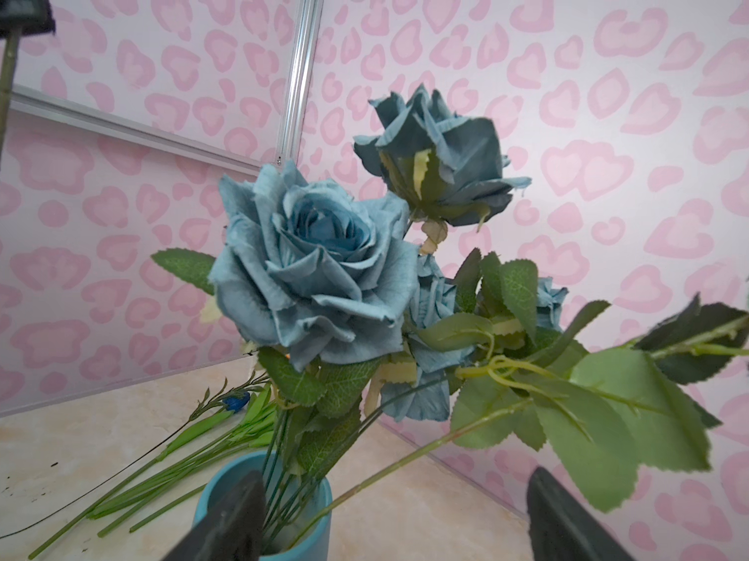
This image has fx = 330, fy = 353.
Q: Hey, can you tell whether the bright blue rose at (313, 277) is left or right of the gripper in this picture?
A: left
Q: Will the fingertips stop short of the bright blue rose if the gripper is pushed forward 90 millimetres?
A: no
